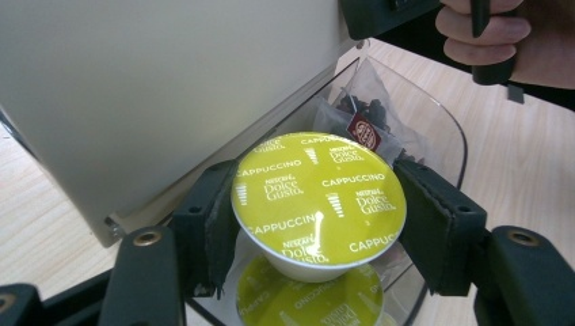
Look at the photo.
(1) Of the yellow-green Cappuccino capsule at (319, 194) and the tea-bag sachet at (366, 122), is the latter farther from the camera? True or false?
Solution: True.
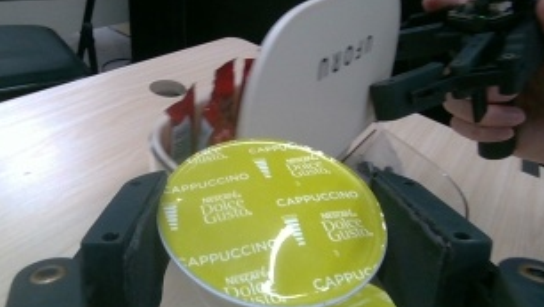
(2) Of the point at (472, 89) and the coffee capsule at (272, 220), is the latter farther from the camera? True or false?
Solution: False.
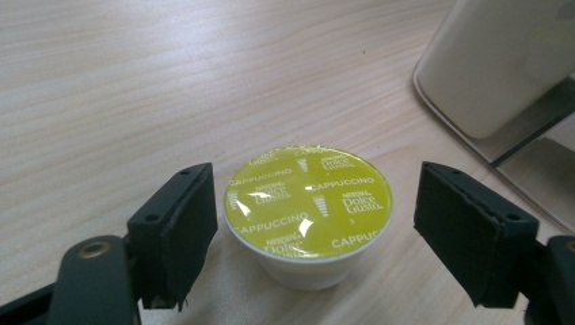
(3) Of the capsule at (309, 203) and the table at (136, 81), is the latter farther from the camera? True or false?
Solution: True.
